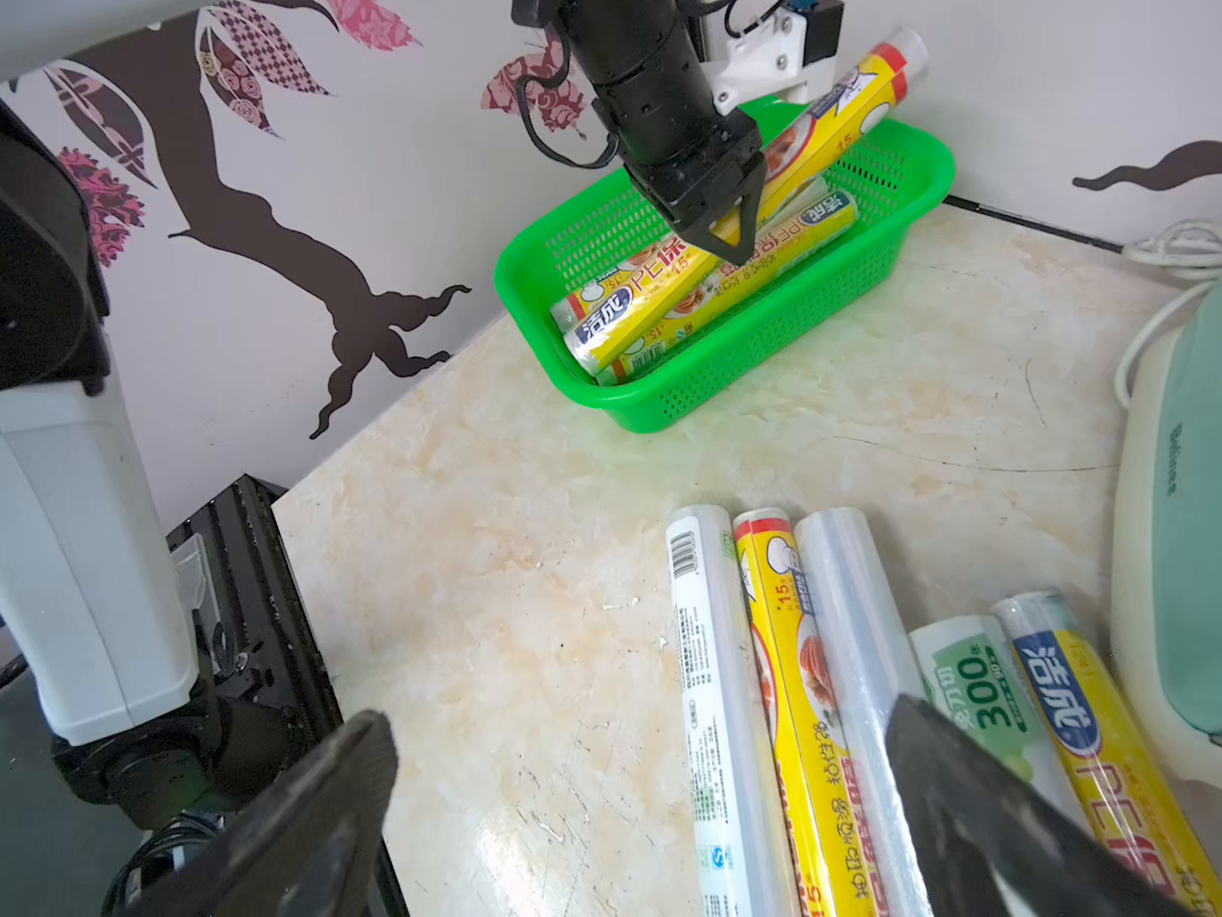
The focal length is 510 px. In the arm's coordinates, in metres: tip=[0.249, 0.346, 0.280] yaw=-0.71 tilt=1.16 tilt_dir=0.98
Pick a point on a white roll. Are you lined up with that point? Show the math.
White roll: pixel (745, 870)
Where the gripper would land if lowered vertically: (751, 832)
Offset right in the picture ~ -0.005 m
Offset up in the picture ~ -0.014 m
Picture right, in the arm's axes = (cos(yaw), sin(yaw)) = (cos(-0.71), sin(-0.71)) = (0.758, -0.652)
Picture up, in the arm's axes = (-sin(yaw), cos(yaw)) = (0.652, 0.758)
Move = offset right * picture right + offset up * picture up = -0.005 * (0.758, -0.652) + (-0.014) * (0.652, 0.758) = (-0.013, -0.007) m
Goal = tip + move = (0.249, 0.346) + (-0.013, -0.007) = (0.236, 0.339) m
Distance to move = sqrt((-0.013)**2 + (-0.007)**2) = 0.015 m
Lined up (within 0.02 m)? 0.015 < 0.02, so yes
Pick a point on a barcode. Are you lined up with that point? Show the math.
Barcode: pixel (684, 545)
Where the gripper would land if lowered vertically: (751, 832)
Offset right in the picture ~ -0.026 m
Offset up in the picture ~ 0.148 m
Picture right, in the arm's axes = (cos(yaw), sin(yaw)) = (cos(-0.71), sin(-0.71)) = (0.758, -0.652)
Picture up, in the arm's axes = (-sin(yaw), cos(yaw)) = (0.652, 0.758)
Move = offset right * picture right + offset up * picture up = -0.026 * (0.758, -0.652) + 0.148 * (0.652, 0.758) = (0.077, 0.129) m
Goal = tip + move = (0.249, 0.346) + (0.077, 0.129) = (0.326, 0.475) m
Distance to move = sqrt(0.077**2 + 0.129**2) = 0.150 m
Lined up (within 0.02 m)? 0.150 >= 0.02, so no
